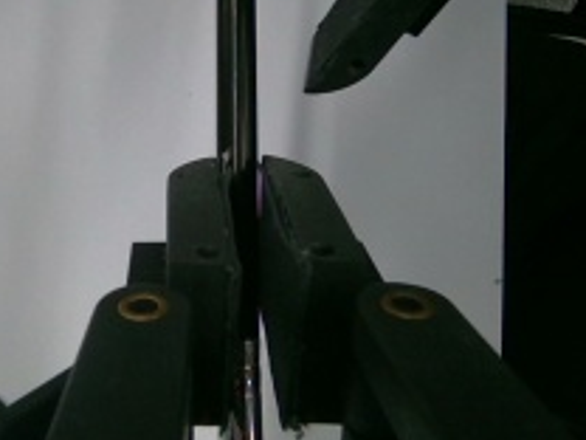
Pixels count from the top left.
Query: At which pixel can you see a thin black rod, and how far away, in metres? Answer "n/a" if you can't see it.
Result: (232, 7), 0.09 m
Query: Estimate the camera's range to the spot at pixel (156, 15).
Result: about 0.22 m
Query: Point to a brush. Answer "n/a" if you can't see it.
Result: n/a
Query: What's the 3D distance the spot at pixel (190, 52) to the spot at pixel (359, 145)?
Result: about 0.07 m
